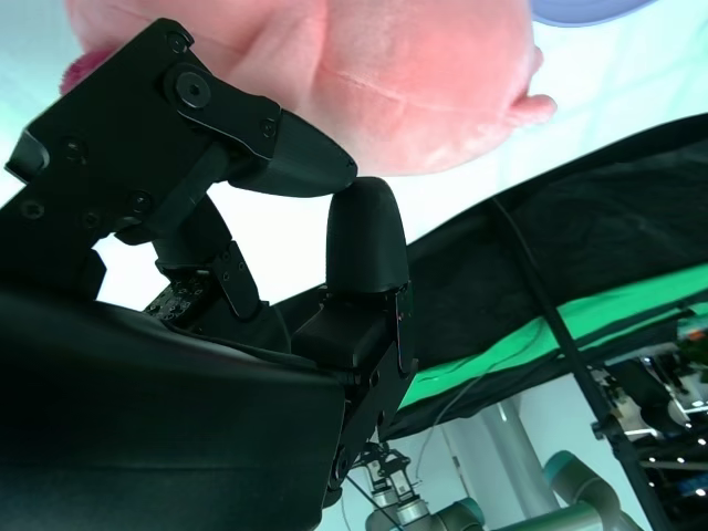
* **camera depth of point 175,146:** 7.5 cm
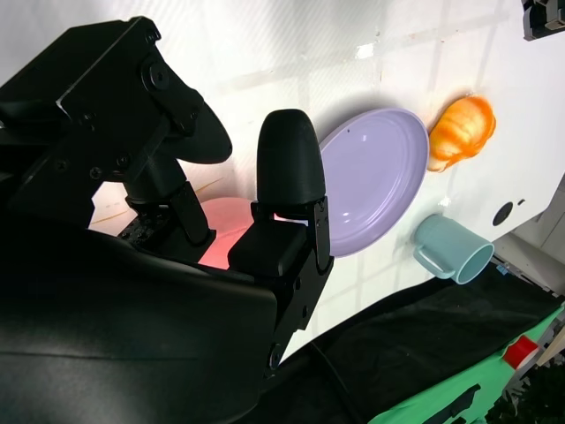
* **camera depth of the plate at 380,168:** 42.7 cm
